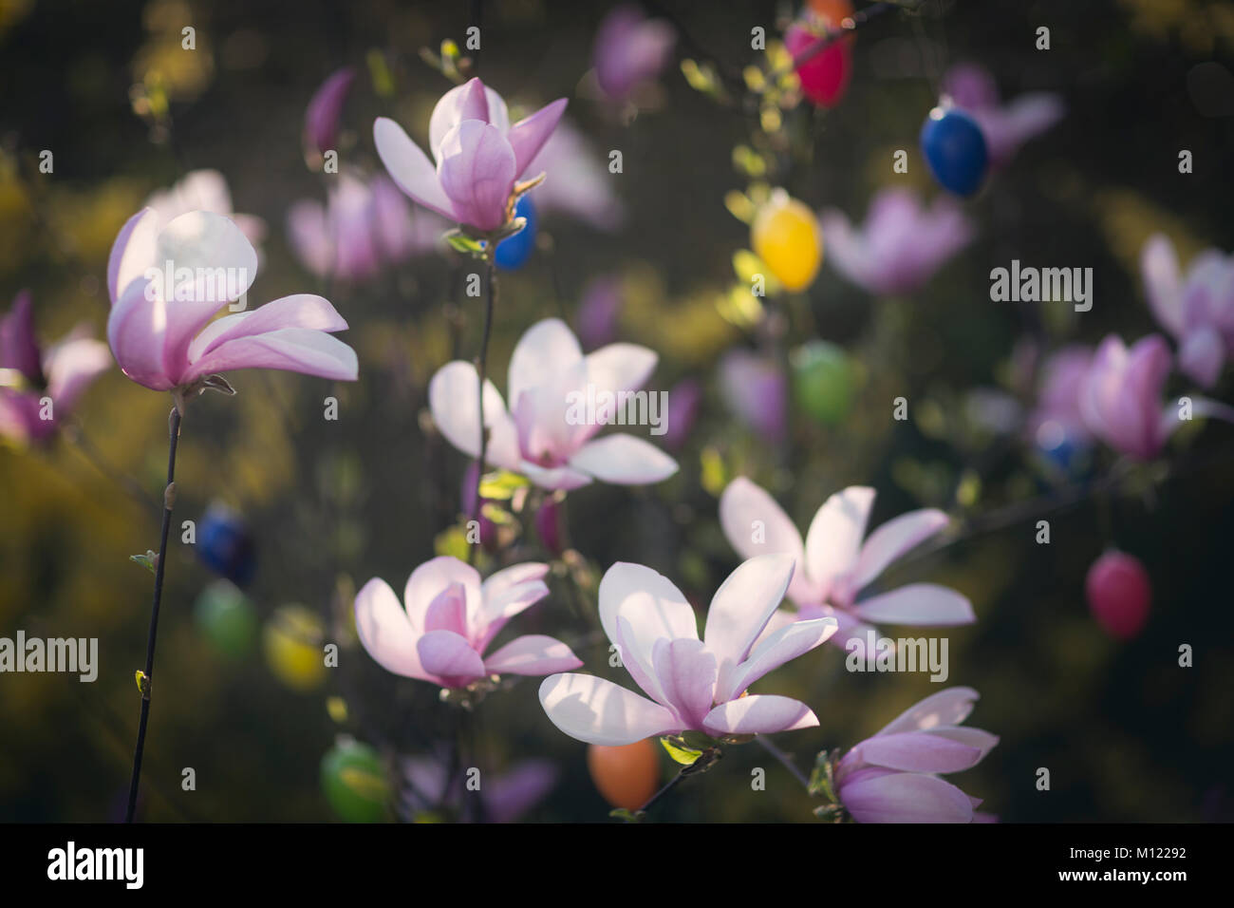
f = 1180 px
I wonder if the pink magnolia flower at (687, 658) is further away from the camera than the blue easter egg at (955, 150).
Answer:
nope
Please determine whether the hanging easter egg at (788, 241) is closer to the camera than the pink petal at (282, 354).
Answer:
nope
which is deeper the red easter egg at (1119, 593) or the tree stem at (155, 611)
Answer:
red easter egg
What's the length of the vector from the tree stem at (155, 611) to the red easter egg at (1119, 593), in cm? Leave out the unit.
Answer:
59.2
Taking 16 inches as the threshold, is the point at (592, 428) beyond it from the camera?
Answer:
yep
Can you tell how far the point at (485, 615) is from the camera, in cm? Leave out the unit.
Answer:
55.6
